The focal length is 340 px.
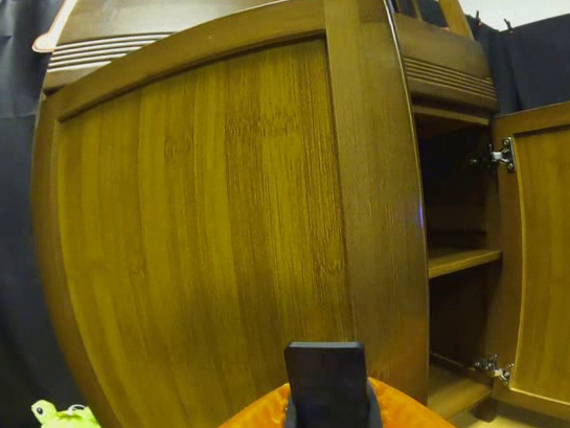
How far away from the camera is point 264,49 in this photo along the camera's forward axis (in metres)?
0.169

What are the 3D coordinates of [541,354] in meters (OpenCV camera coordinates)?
(0.364, 0.229, 0.336)

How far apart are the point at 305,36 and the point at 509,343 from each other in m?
0.527

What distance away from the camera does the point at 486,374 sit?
43.2 cm

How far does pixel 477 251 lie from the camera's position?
43.5 centimetres

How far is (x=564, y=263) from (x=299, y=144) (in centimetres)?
38.9

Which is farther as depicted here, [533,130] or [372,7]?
[533,130]

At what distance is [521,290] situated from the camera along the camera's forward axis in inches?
14.74

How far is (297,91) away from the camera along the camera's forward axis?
16.4 cm

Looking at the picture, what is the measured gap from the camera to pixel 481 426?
41.4 centimetres

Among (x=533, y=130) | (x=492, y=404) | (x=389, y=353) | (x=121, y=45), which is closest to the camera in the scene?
(x=389, y=353)

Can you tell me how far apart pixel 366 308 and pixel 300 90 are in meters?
0.128

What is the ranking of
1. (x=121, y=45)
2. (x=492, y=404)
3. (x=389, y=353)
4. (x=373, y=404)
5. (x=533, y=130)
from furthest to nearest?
(x=492, y=404) → (x=533, y=130) → (x=121, y=45) → (x=389, y=353) → (x=373, y=404)

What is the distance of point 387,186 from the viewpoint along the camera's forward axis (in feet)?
0.497

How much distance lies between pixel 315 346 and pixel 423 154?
539 mm

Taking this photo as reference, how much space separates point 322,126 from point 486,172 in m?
0.386

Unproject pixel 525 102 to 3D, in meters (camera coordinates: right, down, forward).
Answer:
(0.911, -0.521, 0.985)

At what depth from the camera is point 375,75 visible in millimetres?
156

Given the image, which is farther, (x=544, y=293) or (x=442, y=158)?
(x=442, y=158)

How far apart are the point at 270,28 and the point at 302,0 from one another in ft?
0.104

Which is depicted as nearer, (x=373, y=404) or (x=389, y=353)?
(x=373, y=404)

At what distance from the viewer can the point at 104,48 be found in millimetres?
235

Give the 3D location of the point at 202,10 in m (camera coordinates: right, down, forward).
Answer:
(-0.090, -0.229, 0.269)
